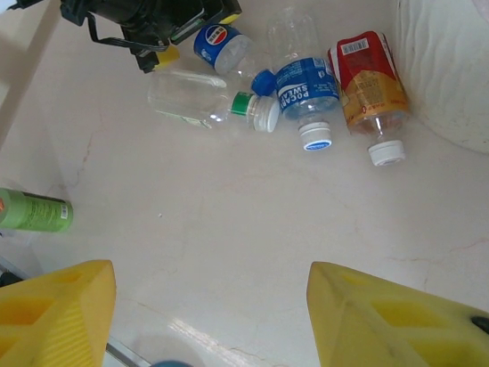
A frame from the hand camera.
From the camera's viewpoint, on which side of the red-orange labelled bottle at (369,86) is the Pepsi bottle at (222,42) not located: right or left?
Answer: Right
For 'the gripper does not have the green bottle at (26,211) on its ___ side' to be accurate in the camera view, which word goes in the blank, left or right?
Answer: Right
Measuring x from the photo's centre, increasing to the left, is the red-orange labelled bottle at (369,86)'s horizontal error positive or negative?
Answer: Negative
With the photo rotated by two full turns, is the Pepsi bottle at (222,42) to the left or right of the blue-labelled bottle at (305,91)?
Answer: Left
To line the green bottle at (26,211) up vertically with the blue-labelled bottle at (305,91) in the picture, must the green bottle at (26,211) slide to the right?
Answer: Yes
